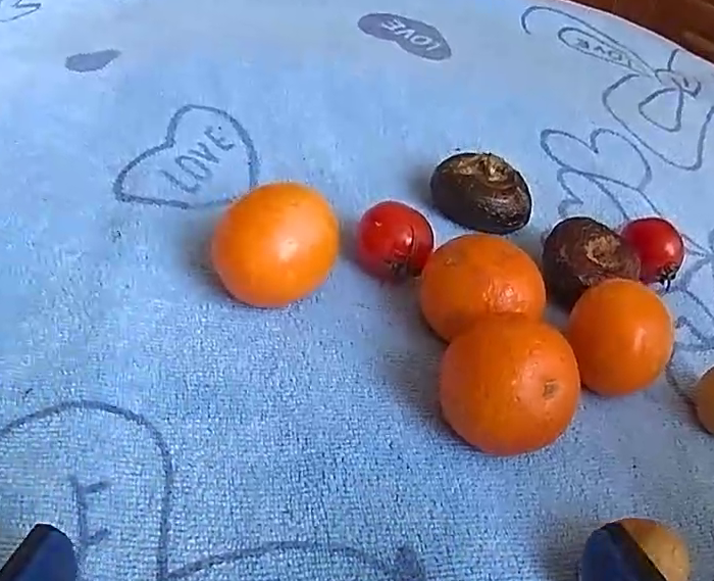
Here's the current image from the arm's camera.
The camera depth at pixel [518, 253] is nineteen centimetres.
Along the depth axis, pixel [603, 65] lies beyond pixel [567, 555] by thirty-two centimetres.
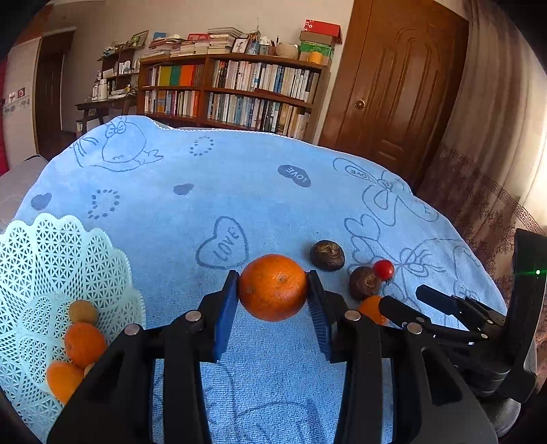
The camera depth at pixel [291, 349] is fifteen centimetres.
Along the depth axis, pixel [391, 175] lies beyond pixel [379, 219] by eighteen centimetres.
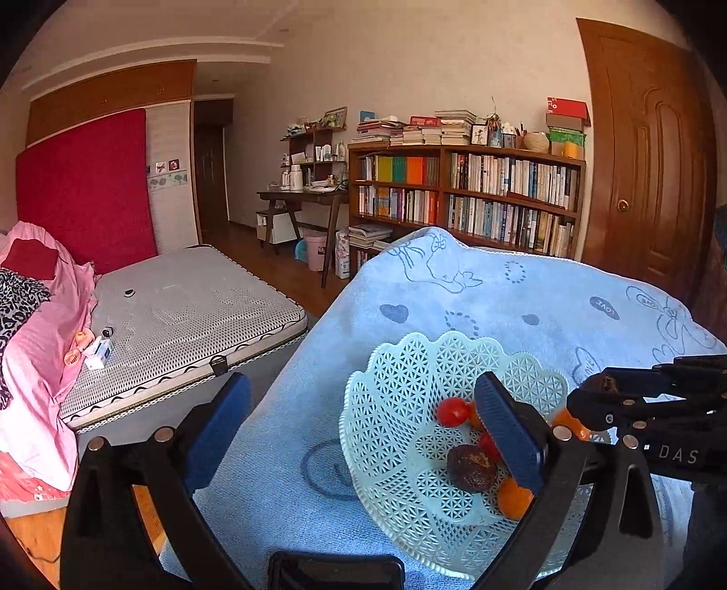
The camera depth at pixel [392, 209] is one hundred ninety centimetres.
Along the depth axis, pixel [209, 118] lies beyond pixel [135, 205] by one hundred fifty-nine centimetres.
